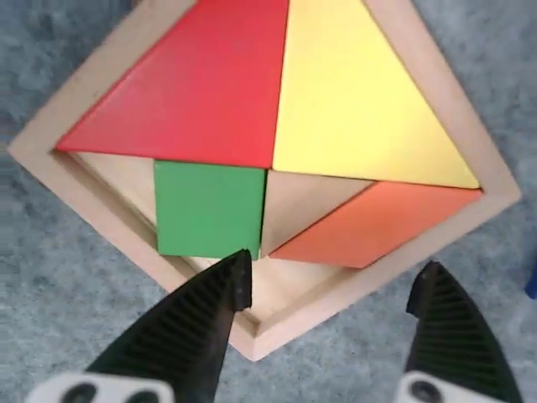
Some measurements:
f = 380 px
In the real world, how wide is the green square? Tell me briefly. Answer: About 39 millimeters.
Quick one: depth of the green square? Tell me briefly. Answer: It's 138 millimeters away.
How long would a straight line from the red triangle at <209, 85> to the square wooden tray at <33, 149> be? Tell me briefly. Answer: Looks like 63 millimeters.
